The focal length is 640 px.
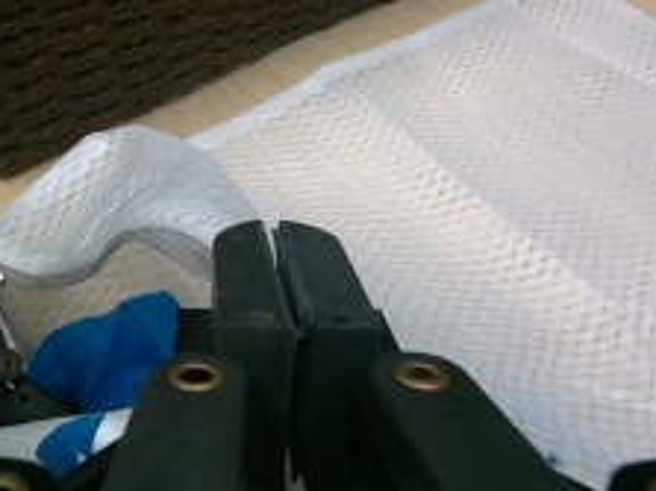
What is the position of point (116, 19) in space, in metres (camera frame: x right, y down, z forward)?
(-0.098, -0.105, 0.283)

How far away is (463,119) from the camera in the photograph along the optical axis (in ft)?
1.124

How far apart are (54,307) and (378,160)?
0.549 feet

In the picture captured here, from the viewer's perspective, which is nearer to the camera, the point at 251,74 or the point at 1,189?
the point at 1,189

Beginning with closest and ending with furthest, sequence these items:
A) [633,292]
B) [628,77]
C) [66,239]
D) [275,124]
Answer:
[66,239] < [633,292] < [275,124] < [628,77]

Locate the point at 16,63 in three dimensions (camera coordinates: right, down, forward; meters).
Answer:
(-0.137, -0.081, 0.262)

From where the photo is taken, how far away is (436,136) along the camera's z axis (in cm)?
33.3

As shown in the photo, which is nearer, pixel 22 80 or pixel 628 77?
pixel 22 80

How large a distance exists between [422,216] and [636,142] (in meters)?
0.120

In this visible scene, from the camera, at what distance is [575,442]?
24.1cm

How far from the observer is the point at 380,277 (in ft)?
0.914

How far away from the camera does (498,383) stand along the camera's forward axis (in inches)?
9.94

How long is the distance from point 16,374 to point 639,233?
26.2 centimetres

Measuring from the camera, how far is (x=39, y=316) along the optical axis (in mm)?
247

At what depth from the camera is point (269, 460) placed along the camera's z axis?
3.25 inches

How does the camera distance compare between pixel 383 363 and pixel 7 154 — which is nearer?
pixel 383 363

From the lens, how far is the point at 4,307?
0.810ft

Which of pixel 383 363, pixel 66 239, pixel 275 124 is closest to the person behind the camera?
pixel 383 363

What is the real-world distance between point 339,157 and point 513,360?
124mm

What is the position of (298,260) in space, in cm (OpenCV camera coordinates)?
(-0.5, 0.2, 9.6)

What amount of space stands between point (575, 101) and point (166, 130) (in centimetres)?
21.3

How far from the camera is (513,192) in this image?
314mm

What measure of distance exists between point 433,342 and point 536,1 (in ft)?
0.843
